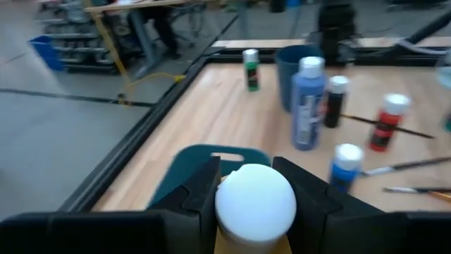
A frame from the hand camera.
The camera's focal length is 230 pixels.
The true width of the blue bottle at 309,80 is 5 cm.
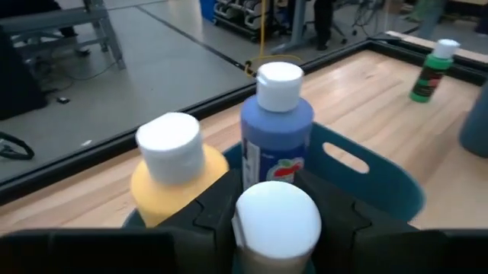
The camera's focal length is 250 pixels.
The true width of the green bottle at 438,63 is 3 cm.
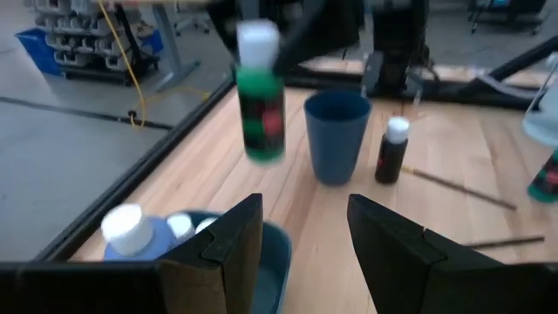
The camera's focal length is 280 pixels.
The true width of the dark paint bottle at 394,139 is 3 cm.
